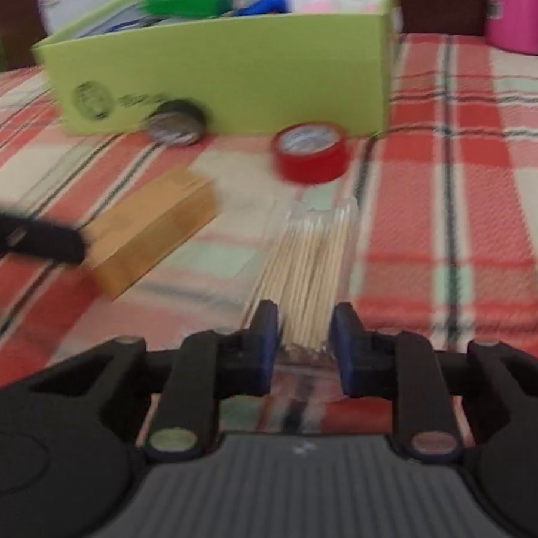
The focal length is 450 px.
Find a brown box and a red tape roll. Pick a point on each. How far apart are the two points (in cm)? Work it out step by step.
Brown box: pixel (137, 231), depth ≈ 20.2 cm
Red tape roll: pixel (309, 152), depth ≈ 25.1 cm
Offset across the image ≈ 9.3 cm
Depth offset = 25.1 - 20.2 = 4.9 cm
Straight-line distance = √(offset across the image² + depth offset²) = √(9.3² + 4.9²) = 10.5 cm
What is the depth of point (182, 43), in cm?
27.7
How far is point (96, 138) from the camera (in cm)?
34.3
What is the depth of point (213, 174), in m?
0.277
